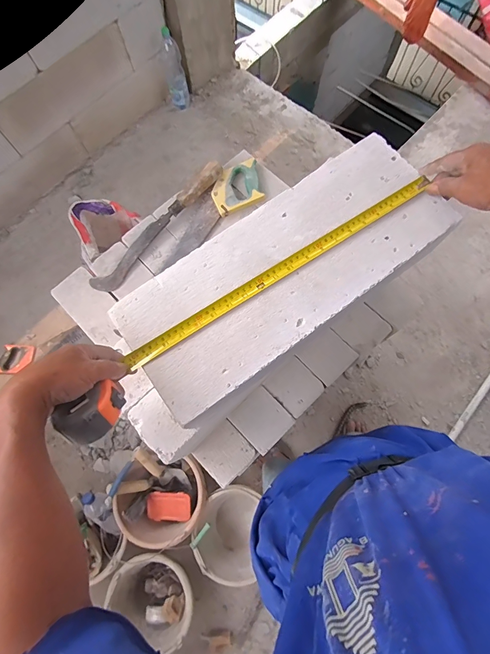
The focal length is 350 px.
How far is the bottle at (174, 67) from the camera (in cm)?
157.9
